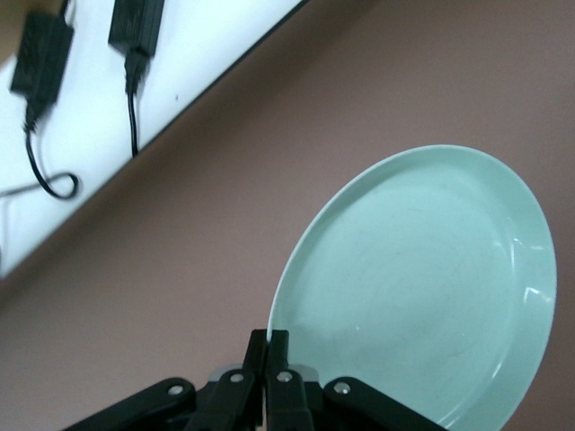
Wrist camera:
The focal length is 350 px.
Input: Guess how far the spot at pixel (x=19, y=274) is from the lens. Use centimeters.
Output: ~42.3 centimeters.
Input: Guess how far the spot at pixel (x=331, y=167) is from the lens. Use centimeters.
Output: ~34.8 centimeters.
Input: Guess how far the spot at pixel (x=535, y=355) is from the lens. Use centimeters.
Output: ~18.3 centimeters.
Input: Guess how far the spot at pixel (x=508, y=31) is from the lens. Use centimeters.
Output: ~32.2 centimeters.
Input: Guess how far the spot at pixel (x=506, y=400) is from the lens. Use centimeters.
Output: ~18.1 centimeters.
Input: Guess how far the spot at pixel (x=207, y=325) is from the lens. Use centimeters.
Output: ~36.3 centimeters.
